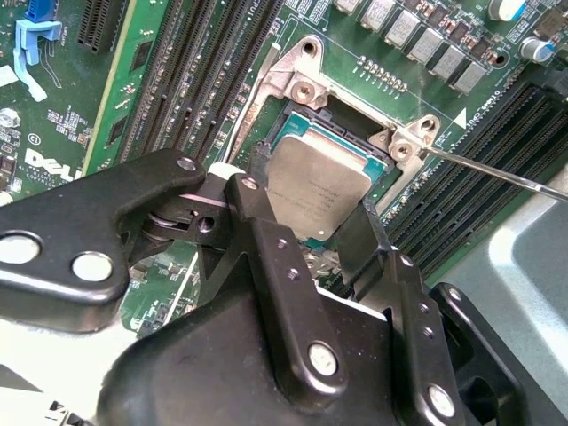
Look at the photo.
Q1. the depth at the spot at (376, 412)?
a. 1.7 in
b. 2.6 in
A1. b. 2.6 in

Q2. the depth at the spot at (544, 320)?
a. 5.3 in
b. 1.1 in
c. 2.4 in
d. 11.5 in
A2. a. 5.3 in

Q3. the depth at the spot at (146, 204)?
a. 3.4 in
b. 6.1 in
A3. a. 3.4 in

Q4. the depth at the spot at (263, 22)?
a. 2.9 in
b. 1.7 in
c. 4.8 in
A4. c. 4.8 in

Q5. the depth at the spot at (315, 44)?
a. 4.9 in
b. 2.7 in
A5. a. 4.9 in

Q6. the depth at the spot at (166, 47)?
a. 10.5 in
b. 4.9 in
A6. b. 4.9 in

